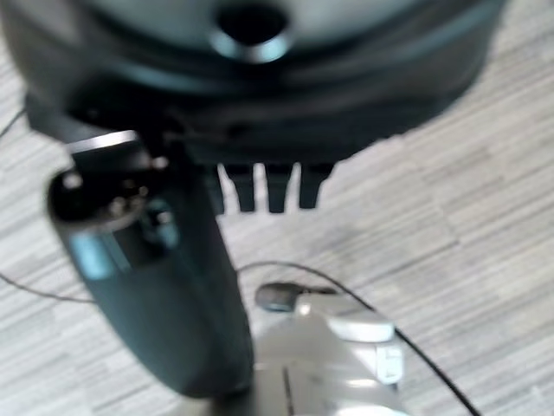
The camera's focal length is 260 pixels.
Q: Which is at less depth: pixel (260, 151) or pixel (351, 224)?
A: The nearer one is pixel (260, 151).
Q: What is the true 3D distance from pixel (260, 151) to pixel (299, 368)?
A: It's about 5.9 inches.
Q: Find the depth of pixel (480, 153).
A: Depth: 24.0 inches.
